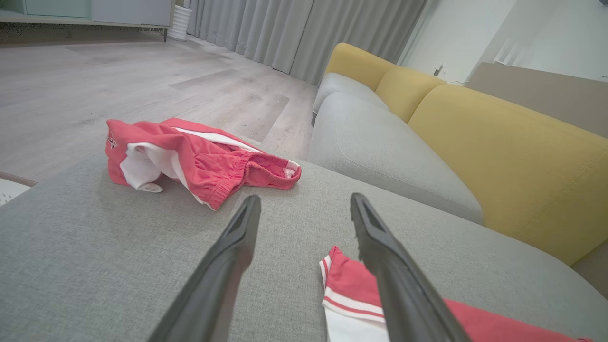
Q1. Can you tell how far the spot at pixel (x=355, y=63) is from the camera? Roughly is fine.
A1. Approximately 274 cm.

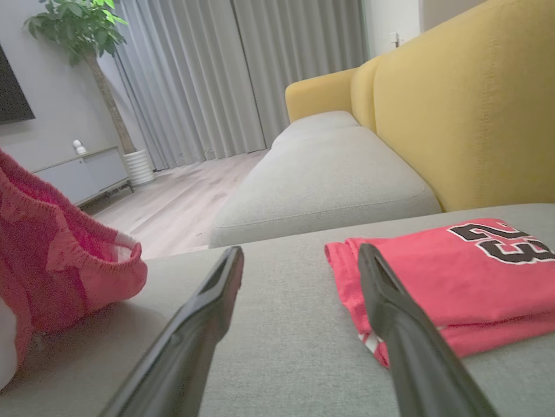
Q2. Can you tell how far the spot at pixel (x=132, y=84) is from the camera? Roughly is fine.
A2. Approximately 389 cm.

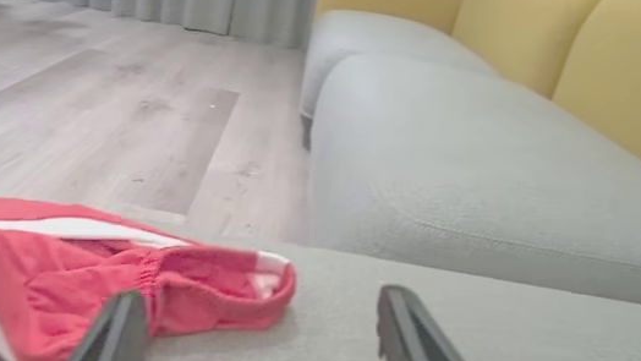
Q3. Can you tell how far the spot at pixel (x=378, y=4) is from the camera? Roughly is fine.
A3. Approximately 301 cm.

